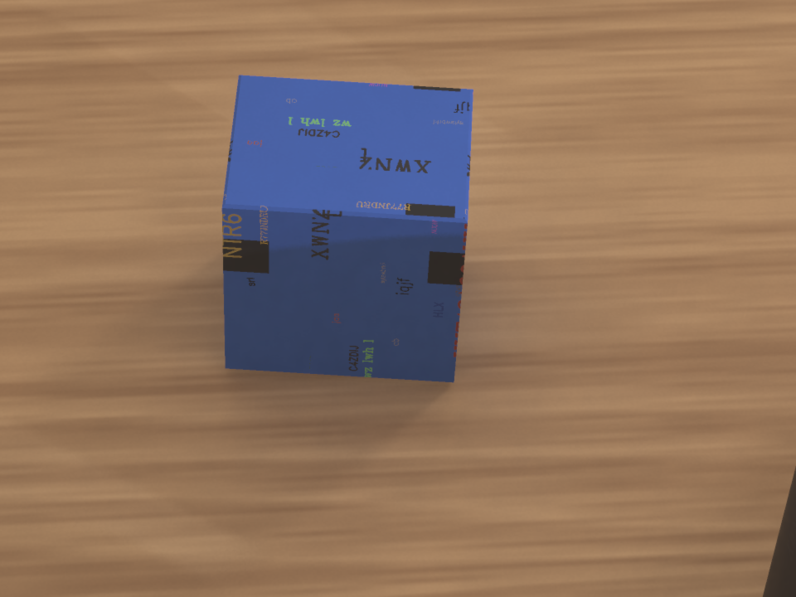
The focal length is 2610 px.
From the camera, how far is the spot at column 603, row 96 (centimetres)? A rough figure will do. Write numbers in words. seventy-nine centimetres
distance from camera to the box located at column 346, row 228 (centimetres)? A rough figure will do. Write numbers in words. sixty-seven centimetres
the depth at the spot at column 719, row 575 (centimetres)? A rough figure will do. Write numbers in words. sixty-eight centimetres
